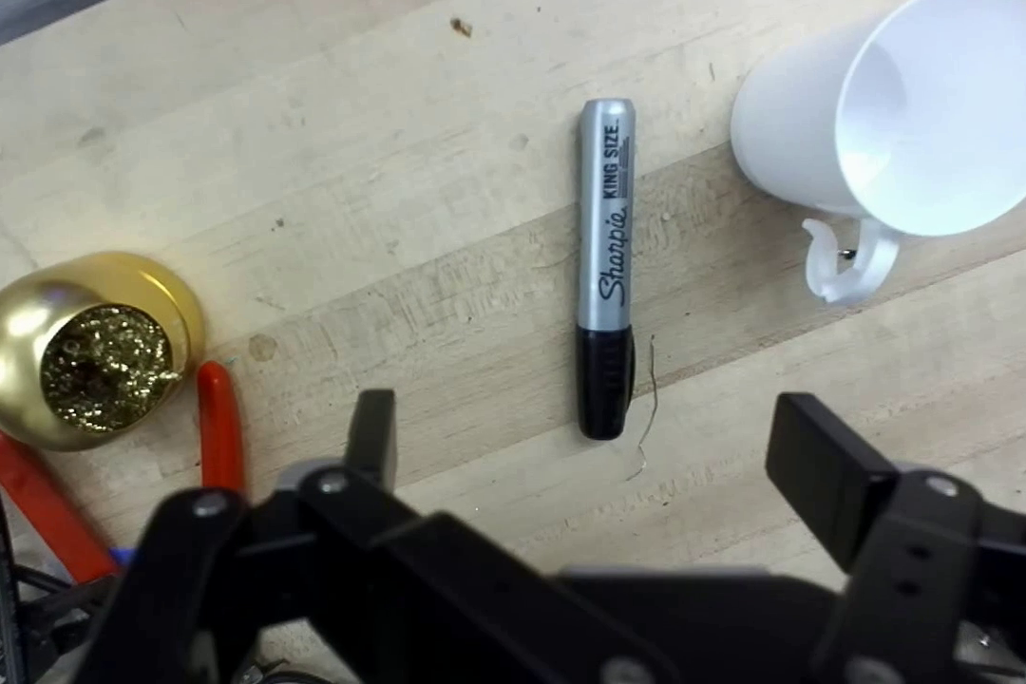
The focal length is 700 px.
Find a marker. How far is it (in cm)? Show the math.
Position in the image: (608, 268)
Edge pixels: (605, 99), (605, 440)
Span in pixels = 440 - 99 = 341 px
Real span ≈ 13.9 cm
Depth = focal length * real span / span in pixels = 700 * 13.9 / 341 = 28.5 cm
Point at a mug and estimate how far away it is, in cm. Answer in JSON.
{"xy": [807, 123], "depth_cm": 22.2}
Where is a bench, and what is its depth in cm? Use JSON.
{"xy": [412, 238], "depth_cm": 29.2}
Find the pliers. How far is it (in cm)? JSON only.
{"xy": [220, 427], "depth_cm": 29.5}
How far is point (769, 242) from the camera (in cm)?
30.0
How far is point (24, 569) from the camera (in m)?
0.32
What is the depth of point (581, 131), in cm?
27.3
